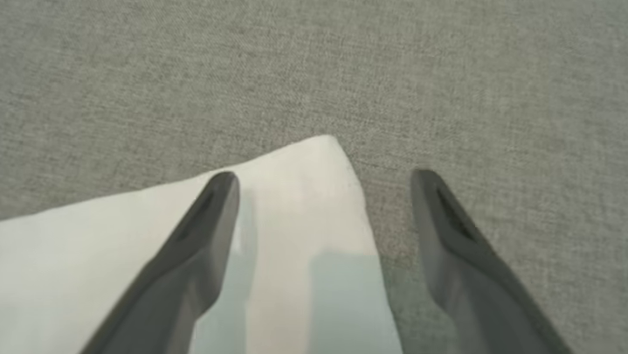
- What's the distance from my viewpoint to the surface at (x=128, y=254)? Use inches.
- The range from the camera to the surface at (x=128, y=254) is 4.3 in.
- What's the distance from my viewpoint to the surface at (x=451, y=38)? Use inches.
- The range from the camera to the surface at (x=451, y=38) is 5.5 in.
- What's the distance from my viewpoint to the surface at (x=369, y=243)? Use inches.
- The range from the camera to the surface at (x=369, y=243) is 4.5 in.
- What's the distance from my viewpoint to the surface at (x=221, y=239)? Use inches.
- The range from the camera to the surface at (x=221, y=239) is 3.6 in.
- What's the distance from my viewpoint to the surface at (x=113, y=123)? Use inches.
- The range from the camera to the surface at (x=113, y=123) is 4.8 in.
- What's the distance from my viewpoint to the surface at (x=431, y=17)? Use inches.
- The range from the camera to the surface at (x=431, y=17) is 5.6 in.
